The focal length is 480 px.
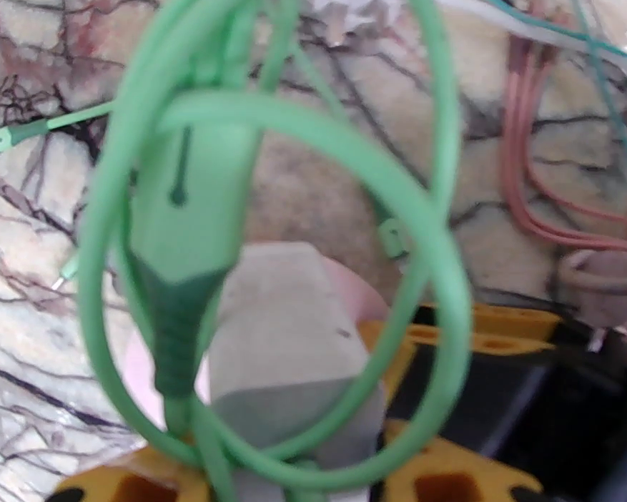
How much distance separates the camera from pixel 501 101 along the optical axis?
191 millimetres

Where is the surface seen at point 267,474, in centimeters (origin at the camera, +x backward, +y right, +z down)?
(-7.2, -0.7, 3.7)

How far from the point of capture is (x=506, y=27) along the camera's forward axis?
0.179m

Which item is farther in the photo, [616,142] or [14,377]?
[616,142]

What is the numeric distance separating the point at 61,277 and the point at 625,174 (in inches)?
10.64

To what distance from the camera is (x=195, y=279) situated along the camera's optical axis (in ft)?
0.194

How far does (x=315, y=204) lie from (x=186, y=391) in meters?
0.121

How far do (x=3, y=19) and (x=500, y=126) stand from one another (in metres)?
0.225

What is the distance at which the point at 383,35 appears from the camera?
181 mm

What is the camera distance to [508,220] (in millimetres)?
196

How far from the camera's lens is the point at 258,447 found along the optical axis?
8.4 cm

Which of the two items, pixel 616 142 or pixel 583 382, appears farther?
pixel 616 142

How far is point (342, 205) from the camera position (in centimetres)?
18.5

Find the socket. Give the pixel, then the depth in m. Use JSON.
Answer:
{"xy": [285, 335], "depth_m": 0.097}

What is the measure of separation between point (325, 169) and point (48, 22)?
0.440 feet

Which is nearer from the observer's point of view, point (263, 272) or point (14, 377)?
point (263, 272)

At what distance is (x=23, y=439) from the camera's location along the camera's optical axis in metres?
0.175

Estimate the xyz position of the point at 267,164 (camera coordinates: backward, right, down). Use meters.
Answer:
(-0.179, -0.017, -0.032)
